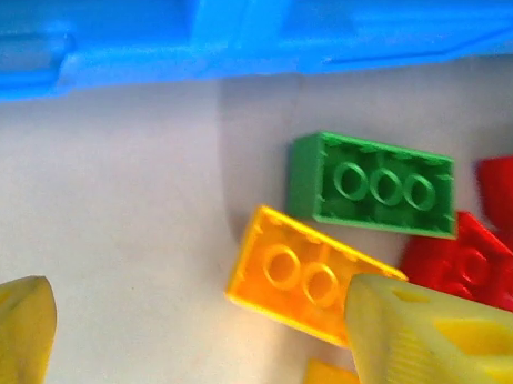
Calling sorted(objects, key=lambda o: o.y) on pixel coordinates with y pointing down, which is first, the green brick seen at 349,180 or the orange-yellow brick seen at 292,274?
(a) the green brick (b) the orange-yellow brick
a
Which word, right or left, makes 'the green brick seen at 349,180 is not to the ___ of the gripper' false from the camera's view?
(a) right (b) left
a
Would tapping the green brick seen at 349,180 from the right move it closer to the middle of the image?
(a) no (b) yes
b
